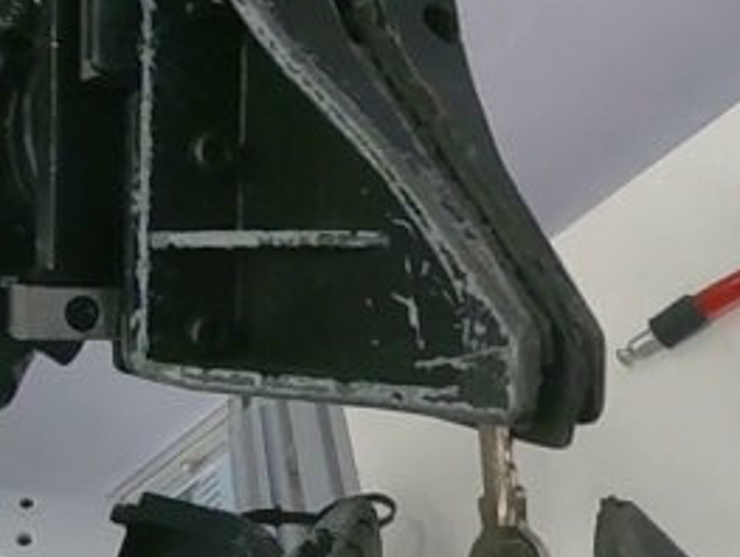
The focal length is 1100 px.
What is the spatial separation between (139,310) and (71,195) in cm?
2.7

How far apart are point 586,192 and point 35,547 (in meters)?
0.46

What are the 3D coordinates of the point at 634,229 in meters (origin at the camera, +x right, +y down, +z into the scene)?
(0.154, -0.029, 0.632)

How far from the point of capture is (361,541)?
0.13m

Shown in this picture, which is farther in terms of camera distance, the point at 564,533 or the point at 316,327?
the point at 564,533

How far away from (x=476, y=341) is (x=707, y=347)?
419mm

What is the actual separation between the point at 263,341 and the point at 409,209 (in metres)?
0.04

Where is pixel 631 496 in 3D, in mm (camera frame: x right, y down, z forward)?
(122, 102, 496)

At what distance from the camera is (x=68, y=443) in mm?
807

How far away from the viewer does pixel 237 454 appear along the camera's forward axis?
745 mm

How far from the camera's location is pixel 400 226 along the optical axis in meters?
0.15

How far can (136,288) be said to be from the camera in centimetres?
18.8

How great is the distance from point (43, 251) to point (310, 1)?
0.06m

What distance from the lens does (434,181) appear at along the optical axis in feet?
0.50

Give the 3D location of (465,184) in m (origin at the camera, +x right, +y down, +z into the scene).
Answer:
(0.014, -0.013, 0.156)

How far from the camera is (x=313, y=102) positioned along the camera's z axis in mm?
175

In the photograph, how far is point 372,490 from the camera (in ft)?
2.05

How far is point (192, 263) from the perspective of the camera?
7.41 inches
